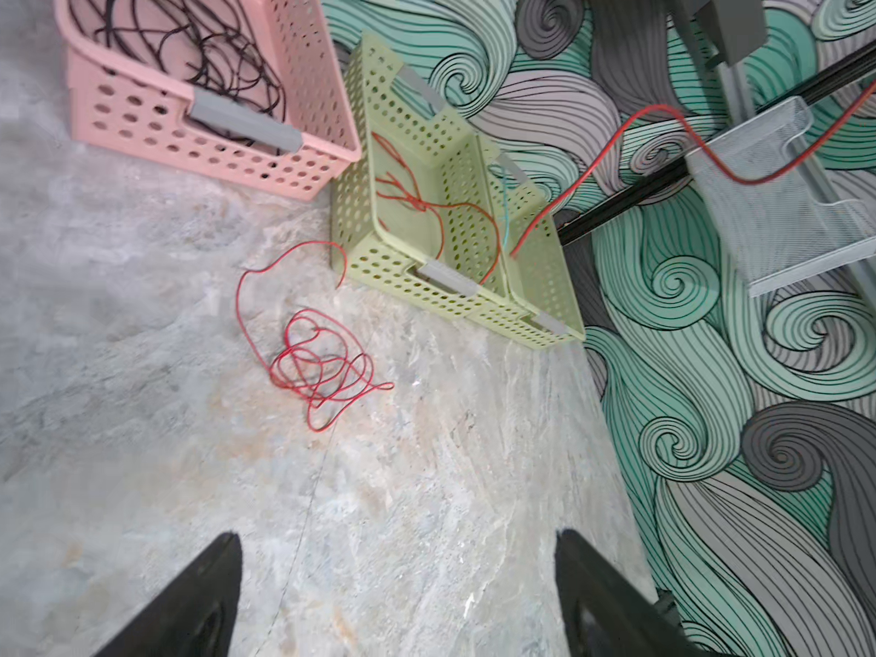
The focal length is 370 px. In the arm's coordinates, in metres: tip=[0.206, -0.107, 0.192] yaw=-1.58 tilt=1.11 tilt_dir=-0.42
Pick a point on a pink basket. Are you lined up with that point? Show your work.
Pink basket: at (132, 105)
Spot straight below the gripper: (189, 554)
Offset right in the picture ≈ -0.107 m
Offset up in the picture ≈ 0.241 m
Picture right, in the arm's axes = (cos(yaw), sin(yaw)) = (cos(-1.58), sin(-1.58)) = (-0.009, -1.000)
Picture up, in the arm's axes = (-sin(yaw), cos(yaw)) = (1.000, -0.009)
Move = offset right * picture right + offset up * picture up = -0.107 * (-0.009, -1.000) + 0.241 * (1.000, -0.009) = (0.242, 0.105) m
Goal = tip + move = (0.206, -0.107) + (0.242, 0.105) = (0.448, -0.002) m
Length of the move = sqrt(0.242^2 + 0.105^2) = 0.264 m
Lined up (within 0.02 m)? 0.264 >= 0.02, so no
